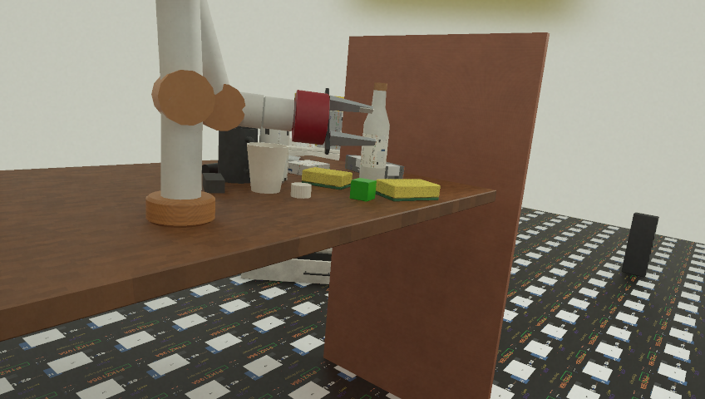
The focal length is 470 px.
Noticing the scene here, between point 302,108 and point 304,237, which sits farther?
point 302,108

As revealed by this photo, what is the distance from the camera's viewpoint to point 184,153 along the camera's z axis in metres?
0.62

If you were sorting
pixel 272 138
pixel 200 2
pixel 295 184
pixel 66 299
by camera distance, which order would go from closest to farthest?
pixel 66 299
pixel 200 2
pixel 295 184
pixel 272 138

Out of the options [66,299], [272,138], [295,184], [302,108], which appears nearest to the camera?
[66,299]

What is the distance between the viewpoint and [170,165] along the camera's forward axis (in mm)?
625

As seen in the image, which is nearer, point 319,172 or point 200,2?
point 200,2

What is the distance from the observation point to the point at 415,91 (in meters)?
1.47

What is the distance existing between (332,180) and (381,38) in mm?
729

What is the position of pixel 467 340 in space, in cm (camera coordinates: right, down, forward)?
(35.4, 43.4, 144.5)

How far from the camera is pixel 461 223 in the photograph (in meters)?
1.42

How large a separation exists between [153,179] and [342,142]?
42.7 cm

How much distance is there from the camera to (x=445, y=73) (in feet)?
4.58

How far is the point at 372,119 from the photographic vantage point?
1.06m

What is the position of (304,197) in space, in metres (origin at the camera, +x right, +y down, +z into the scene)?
(-0.089, -0.004, 0.878)

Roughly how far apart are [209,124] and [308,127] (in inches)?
5.78

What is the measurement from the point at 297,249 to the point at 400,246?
0.96 m

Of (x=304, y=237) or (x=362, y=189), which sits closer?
(x=304, y=237)

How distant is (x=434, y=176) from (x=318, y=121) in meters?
0.80

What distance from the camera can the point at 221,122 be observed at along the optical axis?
2.308 ft

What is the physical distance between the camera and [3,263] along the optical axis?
459 millimetres

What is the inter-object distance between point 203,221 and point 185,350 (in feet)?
4.49

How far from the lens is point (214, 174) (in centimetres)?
90.4

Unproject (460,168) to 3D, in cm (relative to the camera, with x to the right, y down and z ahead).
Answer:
(32.3, -9.3, 139.8)
